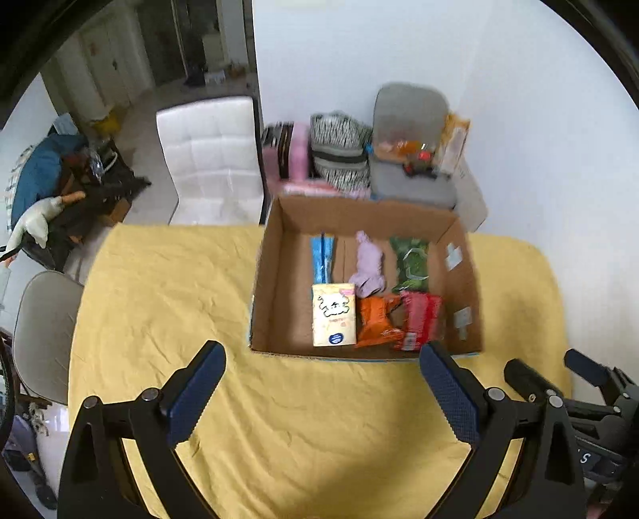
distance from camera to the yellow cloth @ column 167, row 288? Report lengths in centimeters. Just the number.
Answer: 40.6
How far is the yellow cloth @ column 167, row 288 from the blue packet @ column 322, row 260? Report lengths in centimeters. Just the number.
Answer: 30.2
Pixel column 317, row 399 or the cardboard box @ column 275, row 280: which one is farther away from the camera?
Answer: cardboard box @ column 275, row 280
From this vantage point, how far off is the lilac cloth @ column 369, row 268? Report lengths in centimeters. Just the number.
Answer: 40.2
